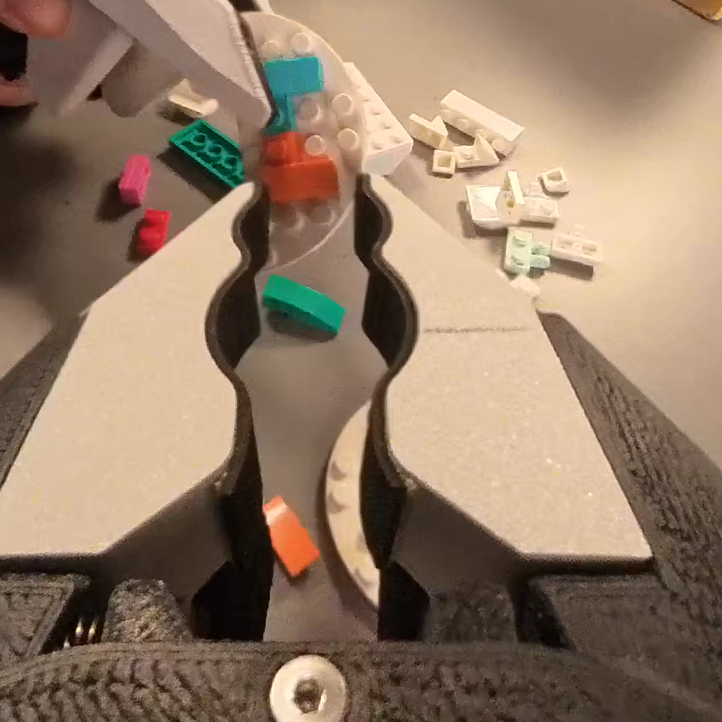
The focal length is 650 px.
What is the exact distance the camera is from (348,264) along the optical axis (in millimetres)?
208

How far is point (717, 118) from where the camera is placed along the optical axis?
266 millimetres

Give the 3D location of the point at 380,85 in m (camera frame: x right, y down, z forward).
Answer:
(0.008, -0.115, 0.253)

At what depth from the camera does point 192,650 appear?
0.188 ft

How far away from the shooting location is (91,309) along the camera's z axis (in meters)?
0.09

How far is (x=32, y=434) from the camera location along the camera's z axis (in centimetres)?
7.7

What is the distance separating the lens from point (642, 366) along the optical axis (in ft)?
0.67

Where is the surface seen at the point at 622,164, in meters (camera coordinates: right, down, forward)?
(0.099, -0.078, 0.246)

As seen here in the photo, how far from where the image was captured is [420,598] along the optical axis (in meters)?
0.16

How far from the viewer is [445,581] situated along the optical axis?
78mm

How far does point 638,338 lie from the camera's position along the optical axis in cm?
21.0

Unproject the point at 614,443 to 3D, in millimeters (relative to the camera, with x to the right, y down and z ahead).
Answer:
(29, 8, 80)
